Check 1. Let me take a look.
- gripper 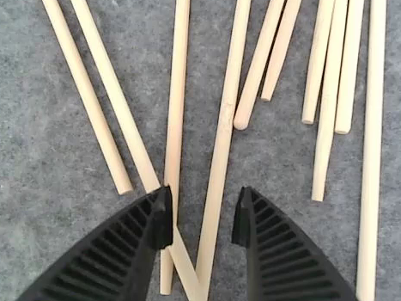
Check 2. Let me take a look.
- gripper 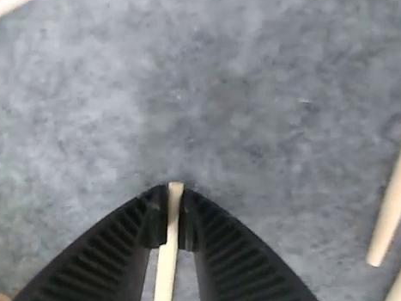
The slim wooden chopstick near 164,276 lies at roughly 130 millimetres from the camera.
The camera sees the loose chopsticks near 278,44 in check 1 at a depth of 154 millimetres.
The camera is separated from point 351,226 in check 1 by 143 millimetres.
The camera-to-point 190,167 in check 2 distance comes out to 121 millimetres.
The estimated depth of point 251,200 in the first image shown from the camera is 122 millimetres.
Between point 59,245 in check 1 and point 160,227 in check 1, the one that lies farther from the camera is point 59,245 in check 1.
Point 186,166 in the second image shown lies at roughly 121 millimetres from the camera.
